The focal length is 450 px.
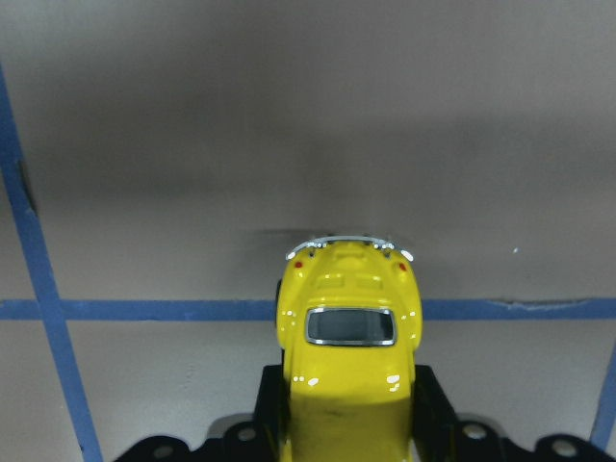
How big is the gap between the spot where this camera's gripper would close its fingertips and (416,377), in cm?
2.9

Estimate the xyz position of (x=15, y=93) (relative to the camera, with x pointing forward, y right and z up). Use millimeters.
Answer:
(154, -103, 47)

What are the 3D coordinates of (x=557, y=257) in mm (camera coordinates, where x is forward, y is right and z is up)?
(171, 94, -11)

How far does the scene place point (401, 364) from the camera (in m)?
0.126

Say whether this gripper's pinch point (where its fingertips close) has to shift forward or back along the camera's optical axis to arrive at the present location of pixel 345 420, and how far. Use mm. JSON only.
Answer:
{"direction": "back", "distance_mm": 39}

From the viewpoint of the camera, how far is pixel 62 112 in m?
0.156

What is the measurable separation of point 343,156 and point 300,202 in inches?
0.91

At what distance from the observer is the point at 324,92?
0.150 meters

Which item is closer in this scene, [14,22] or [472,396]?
[14,22]

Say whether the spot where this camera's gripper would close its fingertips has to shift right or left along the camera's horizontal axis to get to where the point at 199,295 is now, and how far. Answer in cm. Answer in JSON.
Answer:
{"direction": "left", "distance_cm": 5.8}

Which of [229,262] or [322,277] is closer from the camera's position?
[322,277]

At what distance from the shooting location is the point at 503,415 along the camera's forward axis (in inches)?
7.92

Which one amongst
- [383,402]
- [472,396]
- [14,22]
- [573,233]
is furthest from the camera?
[472,396]

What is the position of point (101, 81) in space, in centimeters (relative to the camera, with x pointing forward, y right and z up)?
(15.2, -7.2, 5.1)

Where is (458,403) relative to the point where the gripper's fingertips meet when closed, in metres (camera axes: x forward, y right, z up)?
(0.039, 0.054, -0.019)

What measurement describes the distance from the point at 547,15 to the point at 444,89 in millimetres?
37

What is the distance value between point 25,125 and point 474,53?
0.157 m

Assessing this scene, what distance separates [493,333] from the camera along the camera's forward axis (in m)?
0.185

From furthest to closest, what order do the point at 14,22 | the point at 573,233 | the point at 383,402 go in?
1. the point at 573,233
2. the point at 14,22
3. the point at 383,402

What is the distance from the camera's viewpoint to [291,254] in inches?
6.64

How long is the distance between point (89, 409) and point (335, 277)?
14.8cm

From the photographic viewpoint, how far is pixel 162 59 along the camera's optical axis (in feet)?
0.486

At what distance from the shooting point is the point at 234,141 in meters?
0.158

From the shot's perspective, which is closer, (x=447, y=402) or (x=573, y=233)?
(x=447, y=402)

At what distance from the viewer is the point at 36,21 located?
0.476 ft

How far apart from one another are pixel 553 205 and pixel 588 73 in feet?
0.151

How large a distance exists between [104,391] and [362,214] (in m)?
0.144
